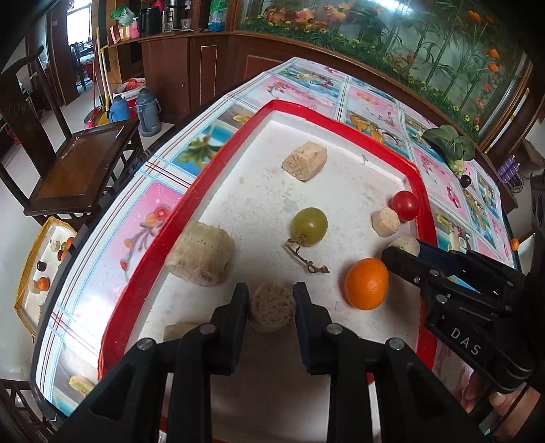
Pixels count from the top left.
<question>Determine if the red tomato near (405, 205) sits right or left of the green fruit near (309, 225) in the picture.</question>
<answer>Right</answer>
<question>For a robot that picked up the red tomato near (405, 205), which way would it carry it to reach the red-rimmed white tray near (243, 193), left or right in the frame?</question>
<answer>Left</answer>
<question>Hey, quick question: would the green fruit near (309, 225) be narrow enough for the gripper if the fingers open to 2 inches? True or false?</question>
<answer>True</answer>
